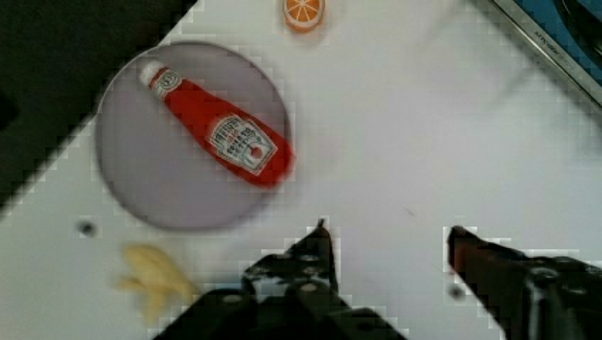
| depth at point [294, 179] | 546 mm. |
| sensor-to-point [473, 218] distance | 547 mm. |
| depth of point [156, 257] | 544 mm. |
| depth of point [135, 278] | 546 mm. |
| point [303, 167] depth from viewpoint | 546 mm. |
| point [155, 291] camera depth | 543 mm. |
